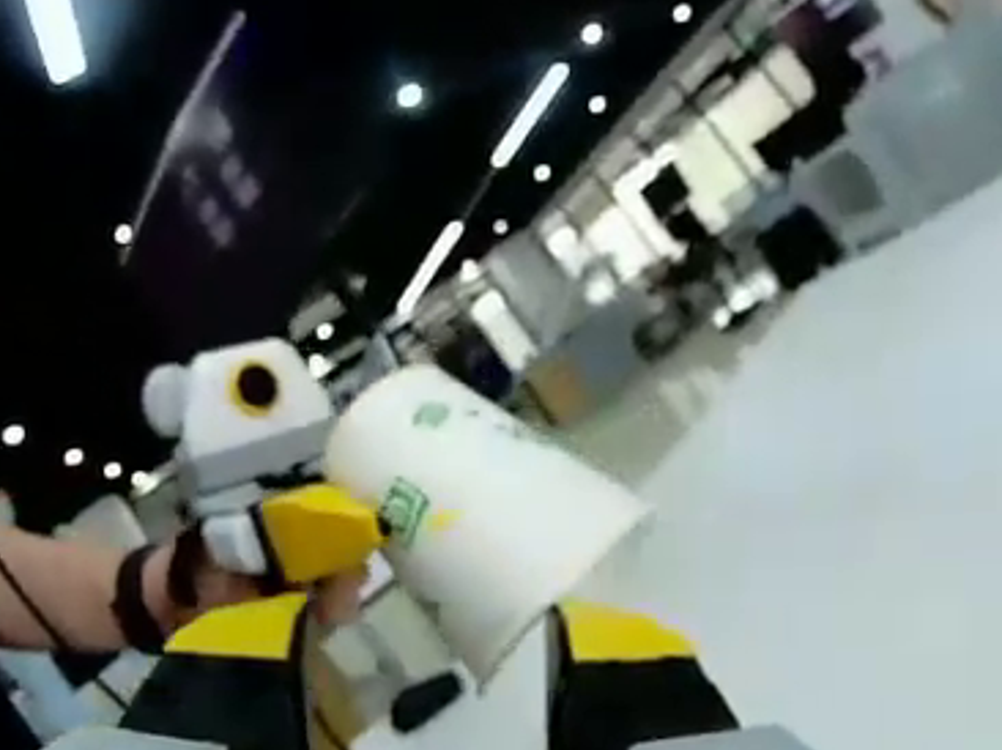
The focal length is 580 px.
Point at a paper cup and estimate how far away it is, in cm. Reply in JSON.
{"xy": [499, 518], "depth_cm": 13.4}
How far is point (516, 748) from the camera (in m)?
0.407
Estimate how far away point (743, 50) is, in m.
4.380
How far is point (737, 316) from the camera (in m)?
4.697
